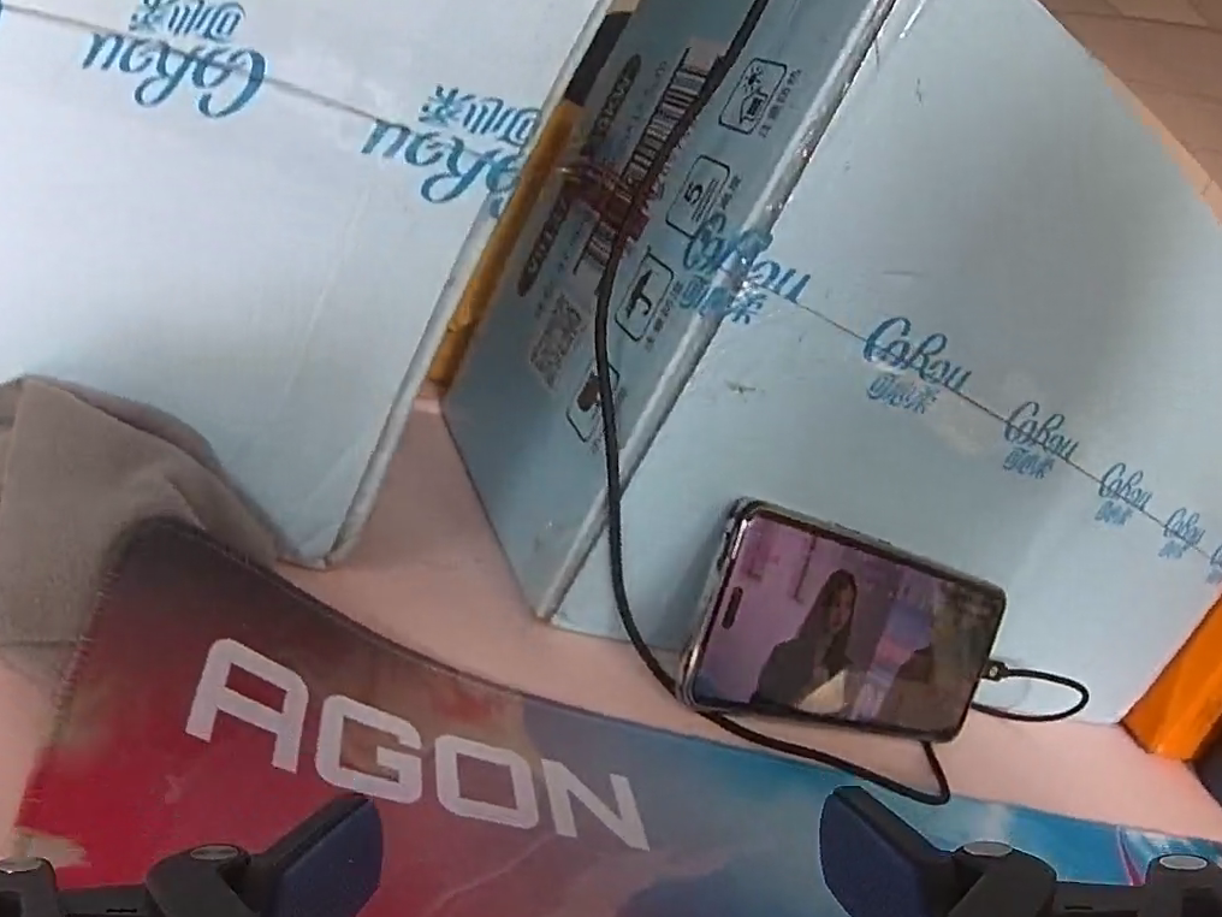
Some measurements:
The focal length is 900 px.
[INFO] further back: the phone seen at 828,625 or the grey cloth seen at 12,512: phone
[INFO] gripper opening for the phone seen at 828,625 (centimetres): 7.4
